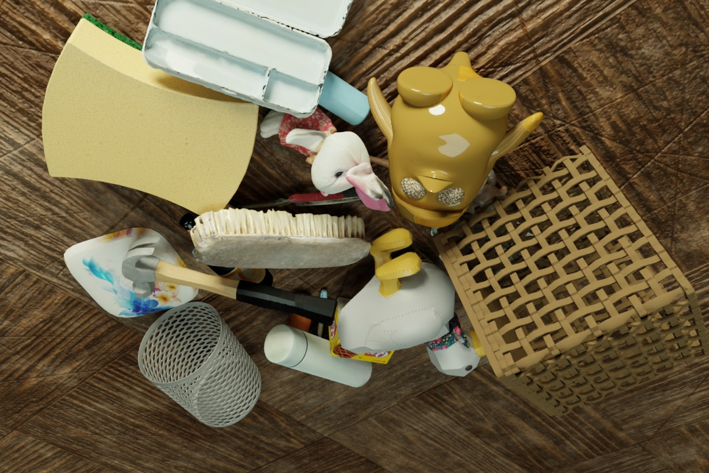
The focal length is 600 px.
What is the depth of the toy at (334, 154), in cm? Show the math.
Edge pixels: (280, 112), (384, 211)
Physical span across the line of sight ≈ 17.8 cm
Apparent span = √((384 − 280)² + (211 − 112)²) = 144 px
Distance = focal length × physical span / apparent span = 600 × 17.8 / 144 = 74.2 cm
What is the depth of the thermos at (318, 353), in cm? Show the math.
Edge pixels: (265, 339), (371, 374)
Physical span across the line of sight ≈ 19.5 cm
Apparent span = √((371 − 265)² + (374 − 339)²) = 112 px
Distance = focal length × physical span / apparent span = 600 × 19.5 / 112 = 104.5 cm
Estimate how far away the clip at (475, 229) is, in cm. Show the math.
Edge pixels: (443, 262), (531, 226)
Physical span across the line of sight ≈ 14.5 cm
Apparent span = √((531 − 443)² + (262 − 226)²) = 95 px
Distance = focal length × physical span / apparent span = 600 × 14.5 / 95 = 91.6 cm
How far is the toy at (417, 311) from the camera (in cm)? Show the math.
Edge pixels: (385, 233), (466, 375)
Physical span across the line of sight ≈ 25.3 cm
Apparent span = √((466 − 385)² + (375 − 233)²) = 163 px
Distance = focal length × physical span / apparent span = 600 × 25.3 / 163 = 93.1 cm
